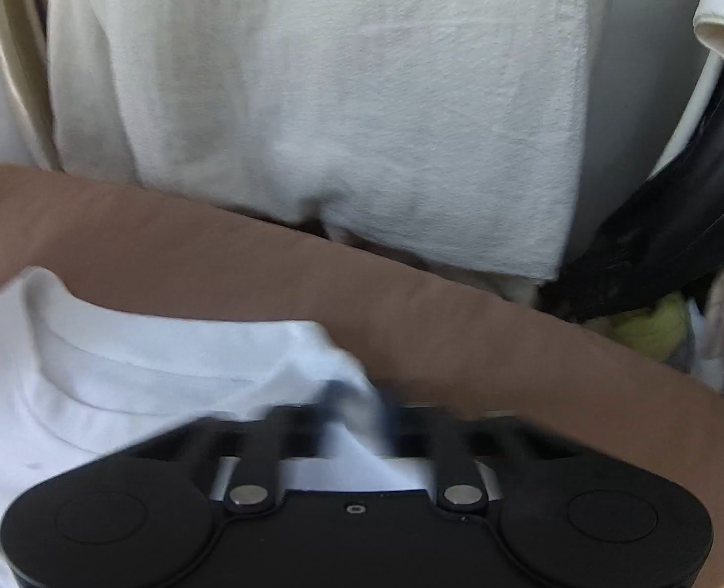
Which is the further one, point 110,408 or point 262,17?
point 262,17

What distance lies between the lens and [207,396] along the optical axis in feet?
0.45

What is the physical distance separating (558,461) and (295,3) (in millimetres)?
300

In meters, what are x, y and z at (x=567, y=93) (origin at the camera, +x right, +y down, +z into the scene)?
(0.139, -0.134, 0.180)

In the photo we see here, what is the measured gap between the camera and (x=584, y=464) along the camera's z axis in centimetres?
5.4

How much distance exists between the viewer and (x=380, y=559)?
0.128 ft

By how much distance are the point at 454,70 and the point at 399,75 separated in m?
0.04

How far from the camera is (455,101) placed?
214 millimetres

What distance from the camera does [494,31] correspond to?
0.561 ft

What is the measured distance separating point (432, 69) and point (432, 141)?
0.05 meters

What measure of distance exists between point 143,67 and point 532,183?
1.230 feet

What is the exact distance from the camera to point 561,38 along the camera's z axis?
0.510 feet

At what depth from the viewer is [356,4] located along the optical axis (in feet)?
0.61

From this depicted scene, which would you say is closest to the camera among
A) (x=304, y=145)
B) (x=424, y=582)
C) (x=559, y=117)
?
(x=424, y=582)

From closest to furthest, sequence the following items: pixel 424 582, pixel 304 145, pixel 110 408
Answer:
pixel 424 582 < pixel 110 408 < pixel 304 145

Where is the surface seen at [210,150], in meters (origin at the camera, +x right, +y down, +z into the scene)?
(-0.146, -0.138, 0.301)

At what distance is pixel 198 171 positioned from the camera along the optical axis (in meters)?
0.31

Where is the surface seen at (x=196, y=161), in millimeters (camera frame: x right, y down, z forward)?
(-164, -132, 310)

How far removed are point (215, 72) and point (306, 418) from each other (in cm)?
31.2

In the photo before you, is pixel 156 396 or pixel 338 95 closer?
pixel 156 396

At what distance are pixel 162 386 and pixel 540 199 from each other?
10.57 inches

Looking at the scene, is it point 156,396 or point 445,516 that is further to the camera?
point 156,396

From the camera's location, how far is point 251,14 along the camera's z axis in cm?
21.3
